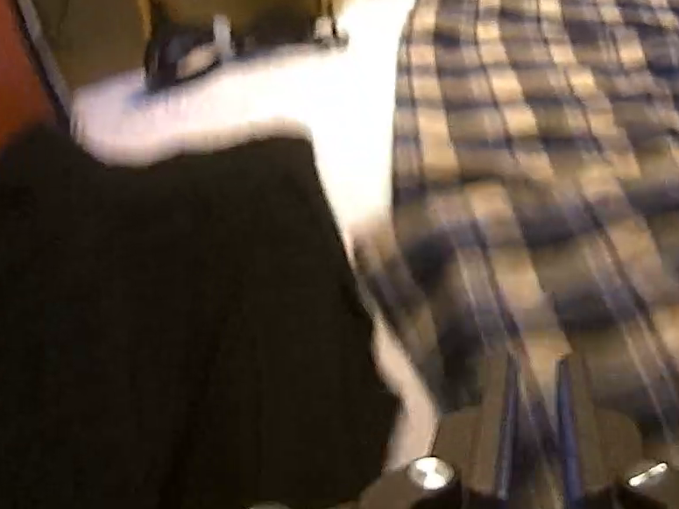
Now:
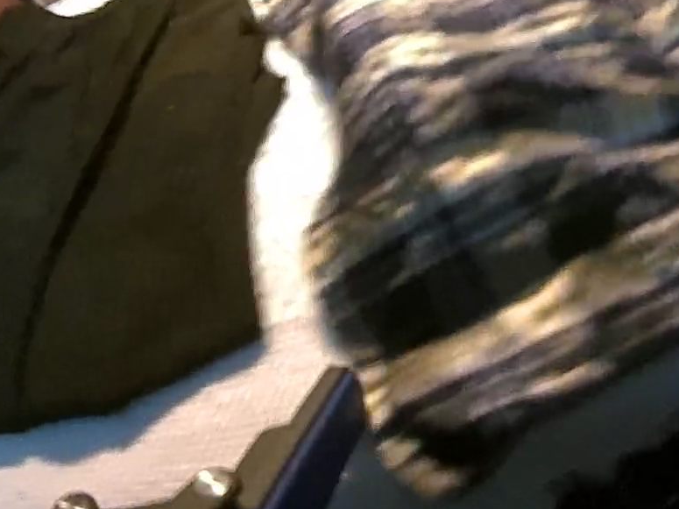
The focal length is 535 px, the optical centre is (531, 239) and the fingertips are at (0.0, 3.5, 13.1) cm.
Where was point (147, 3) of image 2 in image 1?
[210, 202]
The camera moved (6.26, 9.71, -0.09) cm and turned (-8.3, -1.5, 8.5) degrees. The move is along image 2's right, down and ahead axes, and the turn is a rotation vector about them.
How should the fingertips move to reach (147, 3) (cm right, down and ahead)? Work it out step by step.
In image 1: (210, 202)
Lens distortion: too large to triangulate
Depth by eye ≈ 19.8 cm
Right of the camera ≈ -19.3 cm
Down from the camera ≈ -11.8 cm
From the fingertips = (right, down, depth) − fingertips = (-19.3, -11.8, 19.8) − (0.0, 3.5, 13.1) = (-19.3, -15.3, 6.7) cm
Between the fingers? no
